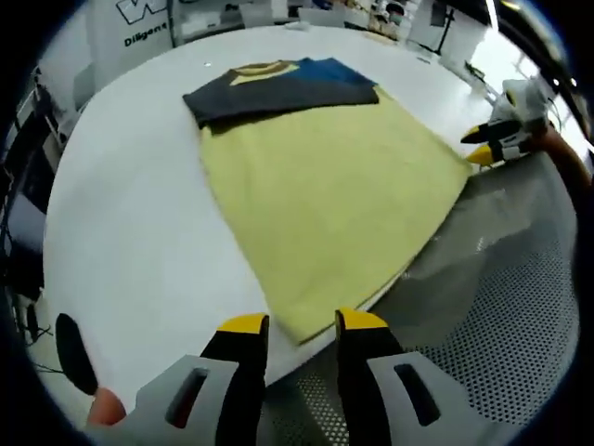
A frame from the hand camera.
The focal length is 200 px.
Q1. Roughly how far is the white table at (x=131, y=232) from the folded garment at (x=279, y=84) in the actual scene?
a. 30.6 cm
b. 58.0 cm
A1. a

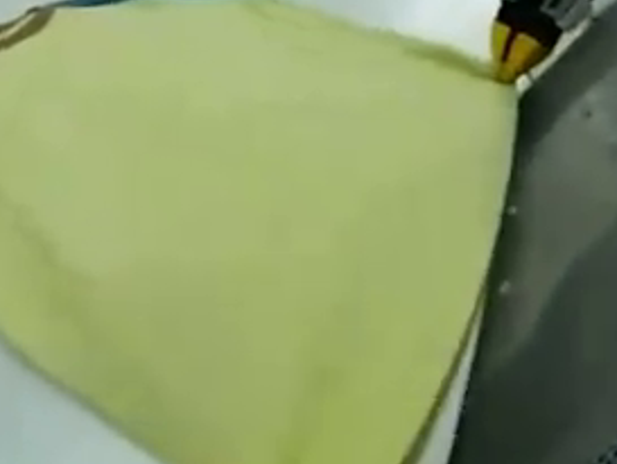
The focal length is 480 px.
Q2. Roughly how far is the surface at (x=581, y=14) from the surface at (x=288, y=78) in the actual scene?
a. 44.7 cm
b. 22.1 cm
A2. b

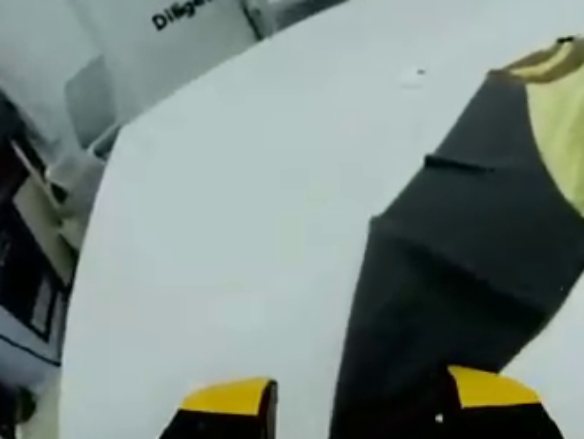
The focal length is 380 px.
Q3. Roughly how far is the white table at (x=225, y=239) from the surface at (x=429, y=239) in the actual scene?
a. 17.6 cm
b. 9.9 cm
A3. a

